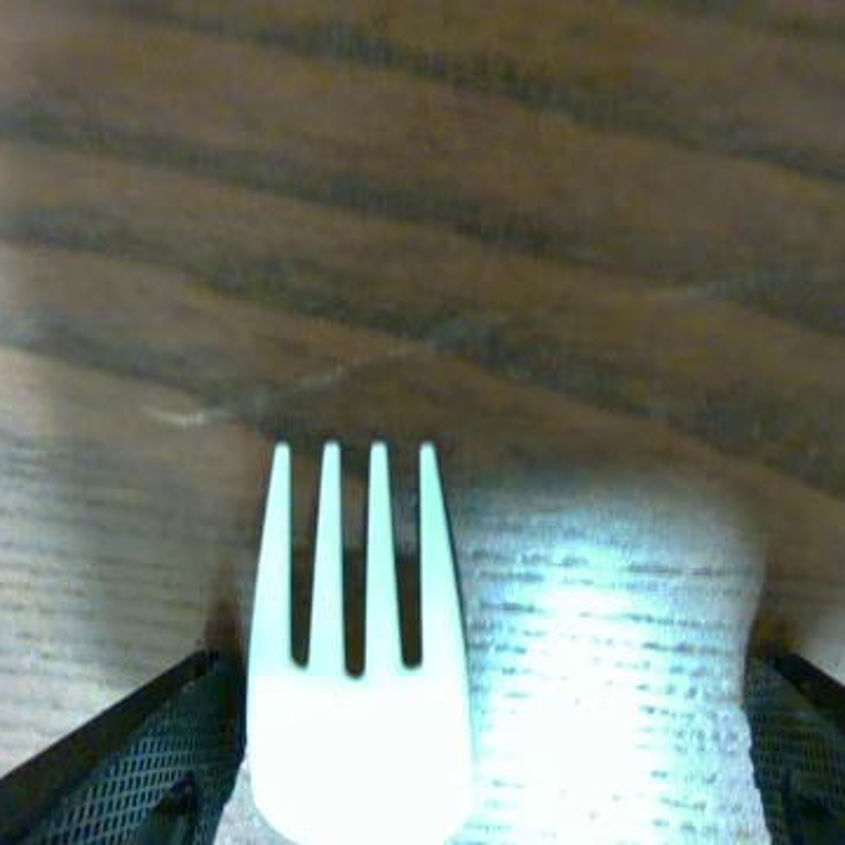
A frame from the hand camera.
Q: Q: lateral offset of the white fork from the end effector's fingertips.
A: 1.3 cm left.
